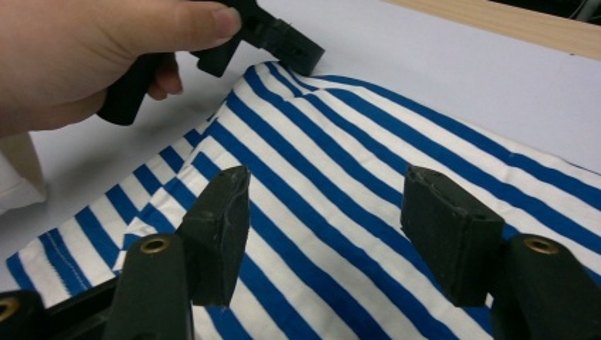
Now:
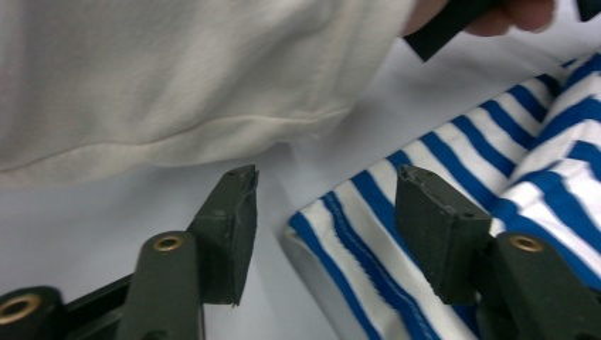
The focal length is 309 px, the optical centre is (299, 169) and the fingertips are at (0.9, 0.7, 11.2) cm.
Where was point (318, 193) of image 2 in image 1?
[43, 232]
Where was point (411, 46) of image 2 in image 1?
[106, 119]
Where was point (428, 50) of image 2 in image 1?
[128, 117]
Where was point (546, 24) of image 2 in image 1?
[180, 90]
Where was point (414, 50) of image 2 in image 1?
[111, 122]
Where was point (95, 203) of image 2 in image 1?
out of view
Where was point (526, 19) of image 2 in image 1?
[168, 89]
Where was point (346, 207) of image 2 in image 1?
[65, 237]
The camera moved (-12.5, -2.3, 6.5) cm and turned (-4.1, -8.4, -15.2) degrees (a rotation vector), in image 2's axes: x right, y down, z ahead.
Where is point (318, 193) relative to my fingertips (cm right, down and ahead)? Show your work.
Same point in image 1: (43, 232)
Lens distortion: small
Corrected for the turn = (43, 232) rotated by (4.1, 8.4, 15.2) degrees = (108, 148)
Shift in x = 108 - 318 = -210 px
Pixels from centre = 108 - 299 = -191 px
Depth = (focal length × move right - pixels from centre × move ahead) / shift = (309 × (-12.5) - (-191) × 6.5) / (-210) = (-3862.5 - (-1241.5)) / (-210) = -2621 / (-210) = 12.5 cm
Right of the camera = (x - centre x) × depth / focal length = (318 - 299) × 12.5 / 309 = 0.8 cm
Down from the camera = (y - centre y) × depth / focal length = (193 - 169) × 12.5 / 309 = 1.0 cm
Offset = (right, down, depth) - fingertips = (0.8, 1.0, 12.5) - (0.9, 0.7, 11.2) = (-0.1, 0.3, 1.3) cm
If I closed now, would that point be between the fingertips? maybe
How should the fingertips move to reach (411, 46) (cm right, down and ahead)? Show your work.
Same point in image 1: (106, 119)
Lens distortion: small
Corrected for the turn = (106, 119) rotated by (4.1, 8.4, 15.2) degrees = (182, 60)
Shift in x = 182 - 411 = -229 px
Pixels from centre = 182 - 299 = -117 px
Depth = (focal length × move right - pixels from centre × move ahead) / shift = (309 × (-12.5) - (-117) × 6.5) / (-229) = (-3862.5 - (-760.5)) / (-229) = -3102 / (-229) = 13.5 cm
Right of the camera = (x - centre x) × depth / focal length = (411 - 299) × 13.5 / 309 = 4.9 cm
Down from the camera = (y - centre y) × depth / focal length = (46 - 169) × 13.5 / 309 = -5.4 cm
Offset = (right, down, depth) - fingertips = (4.9, -5.4, 13.5) - (0.9, 0.7, 11.2) = (4.0, -6.1, 2.3) cm
If I closed now, would that point be between the fingertips? no
